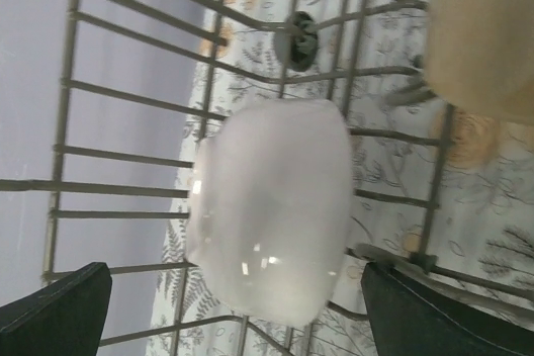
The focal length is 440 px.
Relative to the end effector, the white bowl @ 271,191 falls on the right.
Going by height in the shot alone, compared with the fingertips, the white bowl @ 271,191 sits higher.
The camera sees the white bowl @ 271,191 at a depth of 7 inches.
